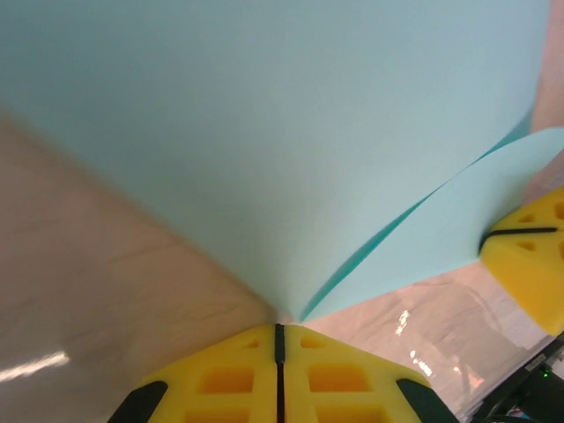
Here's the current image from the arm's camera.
Of the paper near 291,132 and the point at 392,260, the one sitting further away is the point at 392,260.
Of the point at 200,292 and the point at 373,283, the one sitting further away is the point at 373,283.
Of the point at 515,380 and the point at 361,252, the one sitting further away is the point at 515,380.
Of the point at 159,312 and the point at 520,153, the one sitting further away is the point at 520,153.
Measured in 3D, the distance from the paper near 291,132 to the point at 392,260 is 63 mm.
